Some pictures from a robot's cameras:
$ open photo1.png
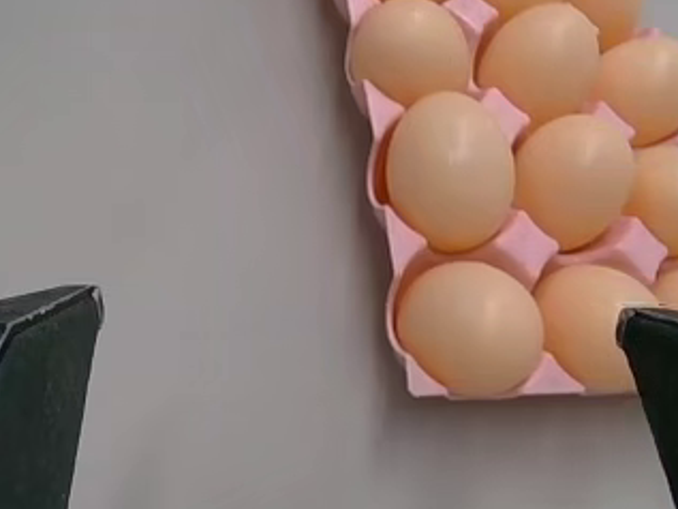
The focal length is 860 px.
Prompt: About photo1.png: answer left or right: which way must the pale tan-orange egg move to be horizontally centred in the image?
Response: left

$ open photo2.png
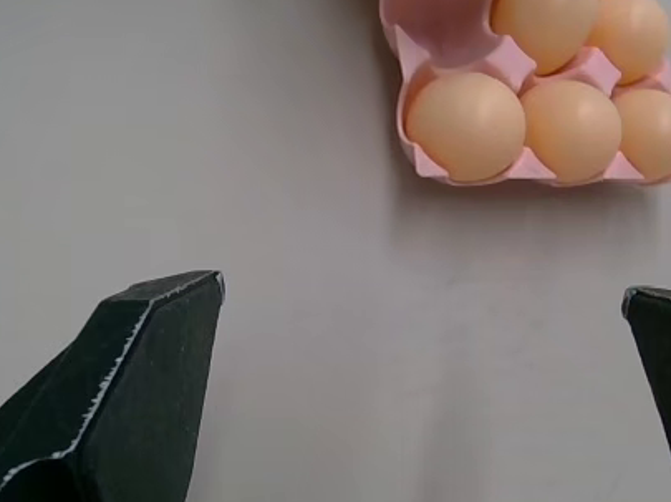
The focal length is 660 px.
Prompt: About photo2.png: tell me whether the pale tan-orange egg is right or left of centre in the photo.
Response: right

